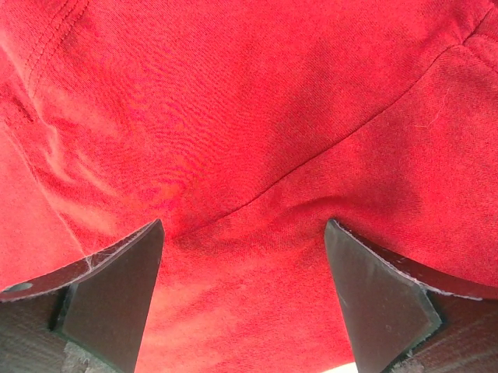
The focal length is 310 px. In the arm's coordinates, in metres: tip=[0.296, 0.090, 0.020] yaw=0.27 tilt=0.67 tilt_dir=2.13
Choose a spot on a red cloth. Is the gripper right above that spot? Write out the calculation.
Red cloth: pixel (244, 123)
Where the gripper would land: (243, 229)
Error right in the image ≈ 0.001 m
Error up in the image ≈ 0.051 m
Image right, in the arm's axes = (cos(yaw), sin(yaw)) = (cos(0.27), sin(0.27)) = (0.964, 0.267)
Image up, in the arm's axes = (-sin(yaw), cos(yaw)) = (-0.267, 0.964)
Move = error right × image right + error up × image up = 0.001 × (0.964, 0.267) + 0.051 × (-0.267, 0.964) = (-0.013, 0.049) m
Target = tip + move = (0.296, 0.090) + (-0.013, 0.049) = (0.283, 0.139) m
Distance to move = √((-0.013)² + 0.049²) = 0.051 m
Lined up (within 0.02 m)? 0.051 ≥ 0.02, so no
